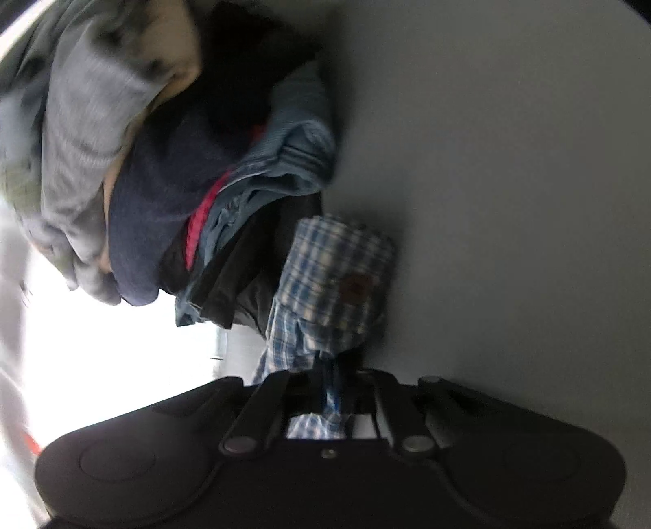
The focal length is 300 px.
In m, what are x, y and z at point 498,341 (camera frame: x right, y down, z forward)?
(0.049, 0.017, 0.080)

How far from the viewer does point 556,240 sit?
0.210ft

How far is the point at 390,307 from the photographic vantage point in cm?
12.9

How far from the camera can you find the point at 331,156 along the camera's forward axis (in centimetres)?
18.1

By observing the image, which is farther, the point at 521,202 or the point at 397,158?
the point at 397,158

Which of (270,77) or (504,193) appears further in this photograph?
(270,77)

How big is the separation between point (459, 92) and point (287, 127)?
0.112 m

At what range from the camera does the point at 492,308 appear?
0.273 feet

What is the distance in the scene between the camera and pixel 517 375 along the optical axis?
2.85 inches

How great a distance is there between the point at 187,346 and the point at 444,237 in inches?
22.07

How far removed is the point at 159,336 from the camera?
512mm

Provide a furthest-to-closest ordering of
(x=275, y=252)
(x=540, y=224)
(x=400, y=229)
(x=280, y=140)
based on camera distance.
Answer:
(x=275, y=252)
(x=280, y=140)
(x=400, y=229)
(x=540, y=224)

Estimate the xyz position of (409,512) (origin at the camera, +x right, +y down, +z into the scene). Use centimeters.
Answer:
(1.3, 3.7, 3.8)

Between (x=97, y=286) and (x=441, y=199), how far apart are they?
0.361 m

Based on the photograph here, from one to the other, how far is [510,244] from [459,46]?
0.288ft

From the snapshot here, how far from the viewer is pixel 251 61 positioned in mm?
177

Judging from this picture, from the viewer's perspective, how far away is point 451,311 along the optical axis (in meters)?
0.099

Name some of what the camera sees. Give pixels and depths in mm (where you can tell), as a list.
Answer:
- plaid sleeve [301, 326]
- cuff [346, 264]: 121 mm
